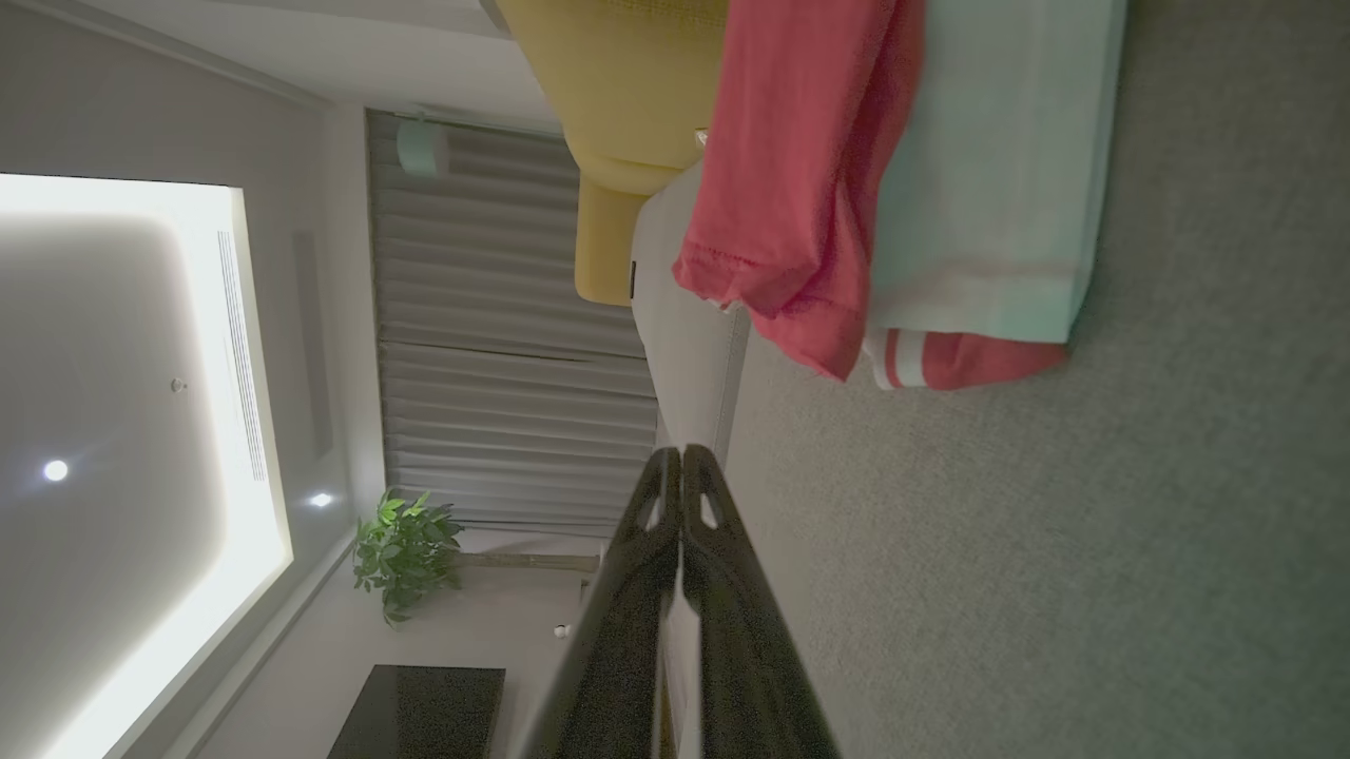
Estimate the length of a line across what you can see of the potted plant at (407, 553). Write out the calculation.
Actual size ≈ 74.4 cm
Edges: (403, 619), (410, 505)
Size in the image = √((410 - 403)² + (619 - 505)²) = 114 px
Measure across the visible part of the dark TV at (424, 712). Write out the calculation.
Actual size ≈ 70.7 cm
Edges: (350, 712), (496, 712)
Size in the image = 496 - 350 = 146 px
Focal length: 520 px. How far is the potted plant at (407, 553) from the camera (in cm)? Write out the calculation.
Distance from the camera = focal length × actual size / size in the image = 520 × 74.4 / 114 = 339.4 cm
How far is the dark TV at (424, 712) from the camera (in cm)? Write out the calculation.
Distance from the camera = focal length × actual size / size in the image = 520 × 70.7 / 146 = 251.8 cm
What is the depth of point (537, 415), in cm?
404.0
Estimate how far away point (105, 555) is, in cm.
207.4
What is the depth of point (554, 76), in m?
0.734
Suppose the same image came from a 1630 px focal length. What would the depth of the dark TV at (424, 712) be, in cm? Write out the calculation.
Distance from the camera = focal length × actual size / size in the image = 1630 × 70.7 / 146 = 789.3 cm
